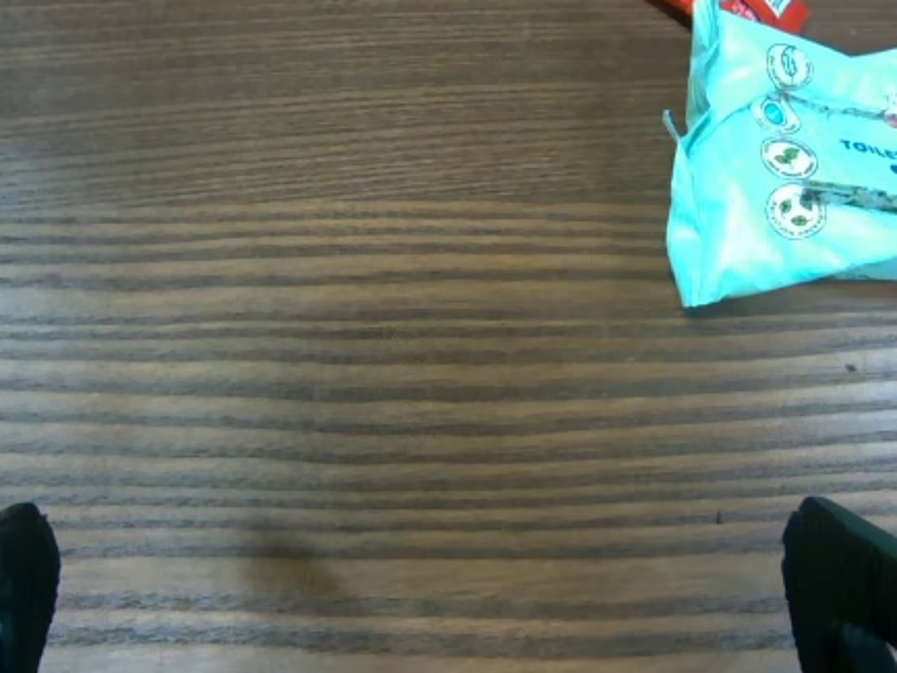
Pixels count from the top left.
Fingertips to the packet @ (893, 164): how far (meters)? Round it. 0.16 meters
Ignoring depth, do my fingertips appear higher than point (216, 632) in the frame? yes
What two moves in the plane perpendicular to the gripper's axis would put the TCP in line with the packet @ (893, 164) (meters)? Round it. right by 0.12 meters / up by 0.03 meters
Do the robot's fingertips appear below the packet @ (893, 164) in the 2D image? yes
